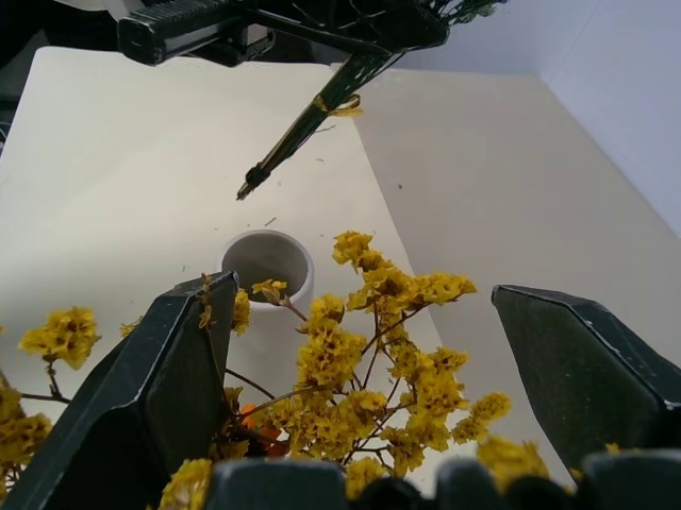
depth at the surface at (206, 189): 45.6cm.
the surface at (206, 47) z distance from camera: 13.6cm.
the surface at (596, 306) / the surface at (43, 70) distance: 65.2cm.
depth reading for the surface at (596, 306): 7.6cm.
